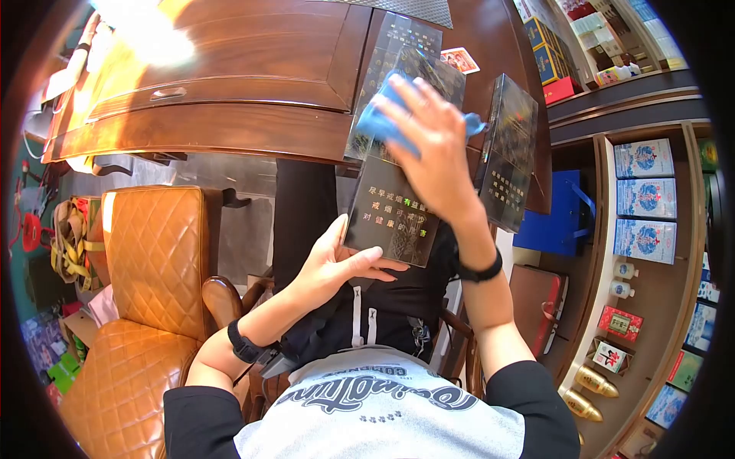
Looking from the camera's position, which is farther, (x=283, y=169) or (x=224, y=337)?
(x=283, y=169)

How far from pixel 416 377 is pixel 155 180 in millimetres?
1286

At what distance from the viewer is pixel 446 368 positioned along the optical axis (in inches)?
43.35

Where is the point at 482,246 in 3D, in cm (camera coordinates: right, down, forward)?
(13.4, 2.0, 24.8)

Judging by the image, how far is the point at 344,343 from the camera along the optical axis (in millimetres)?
349

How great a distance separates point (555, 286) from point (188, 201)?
129.6cm

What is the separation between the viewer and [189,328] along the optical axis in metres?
0.48

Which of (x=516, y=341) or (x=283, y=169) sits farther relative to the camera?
(x=283, y=169)

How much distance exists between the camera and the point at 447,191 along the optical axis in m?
0.23

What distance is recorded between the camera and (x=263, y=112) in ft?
0.85

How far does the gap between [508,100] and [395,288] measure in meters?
0.44

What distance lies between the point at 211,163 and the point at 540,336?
165.0 centimetres

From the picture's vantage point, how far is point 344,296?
17.70 inches

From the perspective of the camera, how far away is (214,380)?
0.698 feet

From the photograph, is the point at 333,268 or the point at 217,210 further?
the point at 217,210

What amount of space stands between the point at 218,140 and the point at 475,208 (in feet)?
1.10

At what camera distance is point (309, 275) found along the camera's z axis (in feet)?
0.81

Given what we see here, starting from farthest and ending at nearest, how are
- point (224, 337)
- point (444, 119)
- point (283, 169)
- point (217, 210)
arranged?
point (217, 210), point (283, 169), point (224, 337), point (444, 119)

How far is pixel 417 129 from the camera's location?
214 mm

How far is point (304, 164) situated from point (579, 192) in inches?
35.55

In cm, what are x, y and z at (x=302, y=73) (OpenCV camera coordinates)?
(-9.0, -22.0, 26.8)

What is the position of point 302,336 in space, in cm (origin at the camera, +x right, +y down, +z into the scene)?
(-11.1, 18.5, 36.8)

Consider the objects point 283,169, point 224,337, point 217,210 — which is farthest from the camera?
point 217,210
